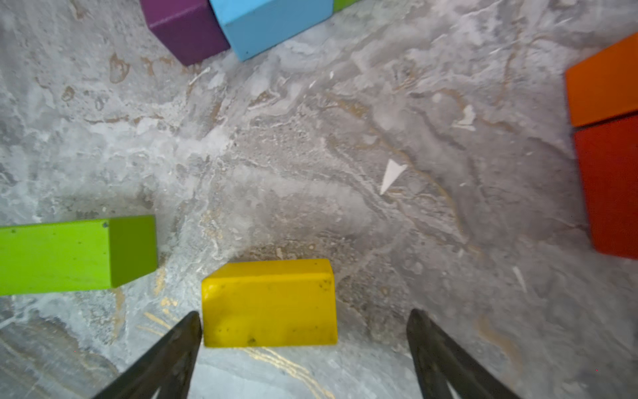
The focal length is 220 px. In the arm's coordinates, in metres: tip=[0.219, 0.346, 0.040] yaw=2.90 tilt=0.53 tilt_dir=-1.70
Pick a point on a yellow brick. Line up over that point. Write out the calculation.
Yellow brick: at (268, 302)
Spot straight below the gripper: (307, 323)
Gap right in the image ≈ -0.016 m
Gap up in the image ≈ 0.010 m
Image right, in the arm's axes = (cos(yaw), sin(yaw)) = (cos(2.90), sin(2.90)) = (-0.971, 0.239)
Image up, in the arm's axes = (-sin(yaw), cos(yaw)) = (-0.239, -0.971)
Move = gap right × image right + gap up × image up = -0.016 × (-0.971, 0.239) + 0.010 × (-0.239, -0.971) = (0.013, -0.014) m
Goal = tip + move = (0.219, 0.346) + (0.013, -0.014) = (0.232, 0.332) m
Length of the move = √(0.013² + (-0.014)²) = 0.019 m
Lined up to begin with (within 0.02 m)? 0.019 < 0.02, so yes
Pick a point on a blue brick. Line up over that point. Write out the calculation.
Blue brick: at (271, 24)
Spot straight below the gripper: (307, 323)
Gap right in the image ≈ -0.020 m
Gap up in the image ≈ 0.131 m
Image right, in the arm's axes = (cos(yaw), sin(yaw)) = (cos(2.90), sin(2.90)) = (-0.971, 0.239)
Image up, in the arm's axes = (-sin(yaw), cos(yaw)) = (-0.239, -0.971)
Move = gap right × image right + gap up × image up = -0.020 × (-0.971, 0.239) + 0.131 × (-0.239, -0.971) = (-0.012, -0.132) m
Goal = tip + move = (0.219, 0.346) + (-0.012, -0.132) = (0.207, 0.214) m
Length of the move = √((-0.012)² + (-0.132)²) = 0.133 m
Lined up to begin with (within 0.02 m)? 0.133 ≥ 0.02, so no
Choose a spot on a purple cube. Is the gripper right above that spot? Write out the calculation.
Purple cube: at (186, 31)
Spot straight below the gripper: (307, 323)
Gap right in the image ≈ -0.061 m
Gap up in the image ≈ 0.125 m
Image right, in the arm's axes = (cos(yaw), sin(yaw)) = (cos(2.90), sin(2.90)) = (-0.971, 0.239)
Image up, in the arm's axes = (-sin(yaw), cos(yaw)) = (-0.239, -0.971)
Move = gap right × image right + gap up × image up = -0.061 × (-0.971, 0.239) + 0.125 × (-0.239, -0.971) = (0.029, -0.136) m
Goal = tip + move = (0.219, 0.346) + (0.029, -0.136) = (0.248, 0.210) m
Length of the move = √(0.029² + (-0.136)²) = 0.139 m
Lined up (within 0.02 m)? 0.139 ≥ 0.02, so no
